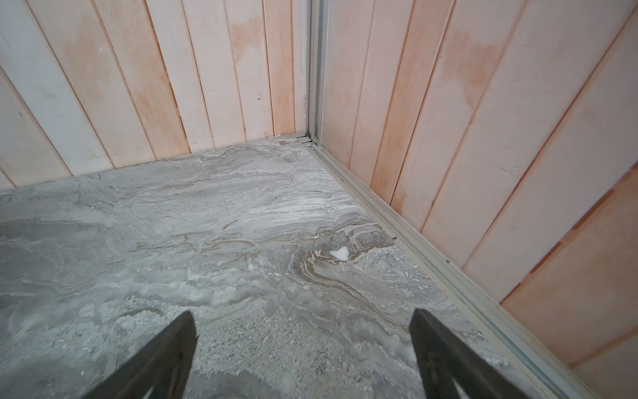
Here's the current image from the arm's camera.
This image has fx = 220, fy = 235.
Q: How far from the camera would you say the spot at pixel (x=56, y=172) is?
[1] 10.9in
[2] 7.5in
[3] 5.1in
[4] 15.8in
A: 4
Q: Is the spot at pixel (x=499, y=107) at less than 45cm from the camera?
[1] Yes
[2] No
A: 1
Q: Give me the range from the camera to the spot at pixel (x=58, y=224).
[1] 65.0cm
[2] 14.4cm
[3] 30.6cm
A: 3
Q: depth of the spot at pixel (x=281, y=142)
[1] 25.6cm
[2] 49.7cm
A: 2
